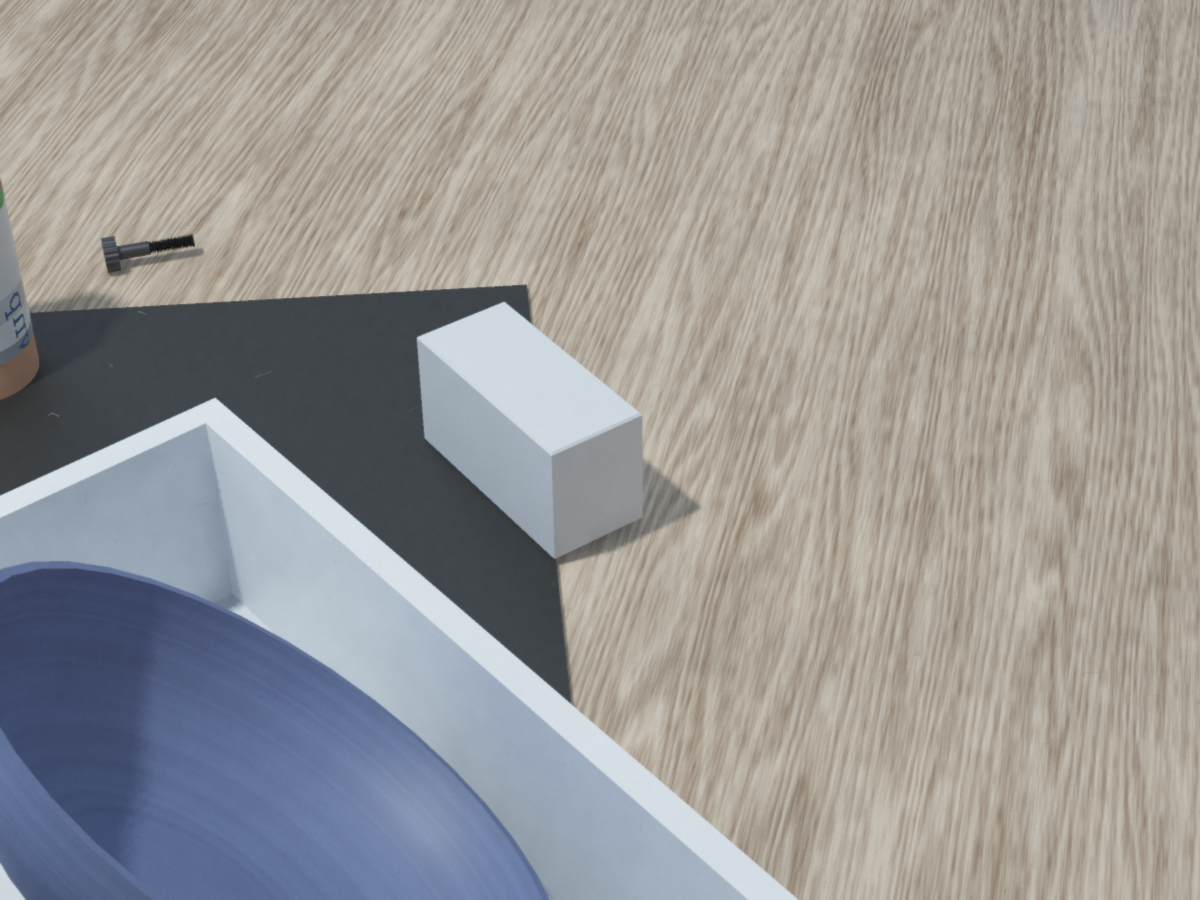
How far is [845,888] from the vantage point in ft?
2.057

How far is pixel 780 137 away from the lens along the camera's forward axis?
0.965 m

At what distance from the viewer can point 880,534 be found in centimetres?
75.1

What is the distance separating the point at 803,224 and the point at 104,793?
0.446 m

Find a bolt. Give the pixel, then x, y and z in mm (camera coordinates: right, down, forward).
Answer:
(139, 249), at (-188, -82, 882)

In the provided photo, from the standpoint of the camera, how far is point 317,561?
0.652 meters

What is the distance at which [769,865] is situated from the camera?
2.081ft

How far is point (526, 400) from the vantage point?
0.732m

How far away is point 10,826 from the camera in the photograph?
0.463 m

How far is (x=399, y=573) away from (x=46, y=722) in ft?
0.366

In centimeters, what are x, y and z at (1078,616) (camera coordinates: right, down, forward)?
(15.9, 5.5, 71.7)

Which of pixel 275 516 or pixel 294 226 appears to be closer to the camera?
pixel 275 516

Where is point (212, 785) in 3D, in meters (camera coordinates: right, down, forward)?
(-0.106, 0.092, 0.592)

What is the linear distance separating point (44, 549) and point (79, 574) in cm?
9.8

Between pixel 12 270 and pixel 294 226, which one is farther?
pixel 294 226

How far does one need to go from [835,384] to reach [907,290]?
72 mm

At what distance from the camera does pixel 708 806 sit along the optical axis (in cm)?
65.3

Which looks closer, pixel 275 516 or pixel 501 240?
pixel 275 516
